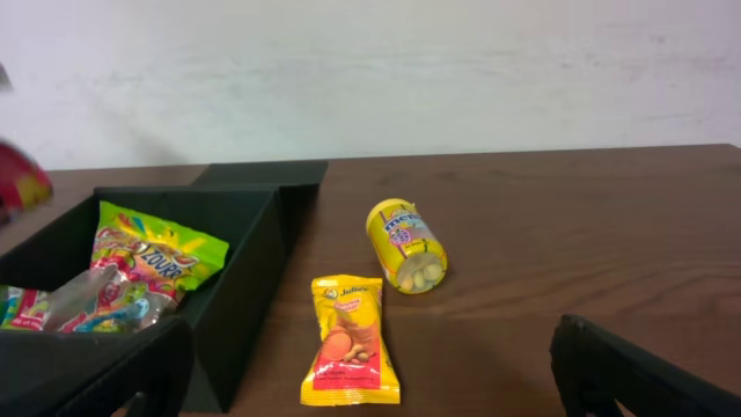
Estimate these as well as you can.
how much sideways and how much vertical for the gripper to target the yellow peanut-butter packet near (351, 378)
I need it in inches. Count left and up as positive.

[+0.4, -5.3]

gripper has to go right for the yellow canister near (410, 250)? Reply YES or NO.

YES.

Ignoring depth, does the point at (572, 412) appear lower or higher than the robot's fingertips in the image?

Lower.

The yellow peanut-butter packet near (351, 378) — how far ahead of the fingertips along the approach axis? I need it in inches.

4.2

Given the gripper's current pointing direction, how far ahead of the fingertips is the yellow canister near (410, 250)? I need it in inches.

7.7

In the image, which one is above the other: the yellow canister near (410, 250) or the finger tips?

The yellow canister near (410, 250).

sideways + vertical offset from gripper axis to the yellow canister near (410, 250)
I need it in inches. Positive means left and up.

[-1.4, -3.6]

